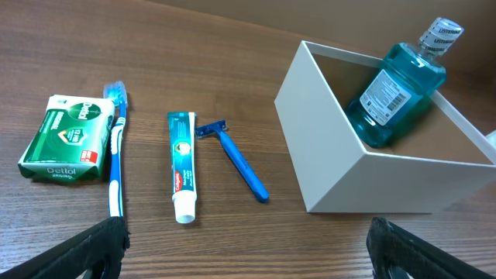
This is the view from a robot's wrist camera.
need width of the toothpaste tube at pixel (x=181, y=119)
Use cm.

2.0 centimeters

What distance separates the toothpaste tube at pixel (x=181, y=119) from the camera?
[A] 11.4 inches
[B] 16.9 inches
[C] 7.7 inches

[A] 11.4 inches

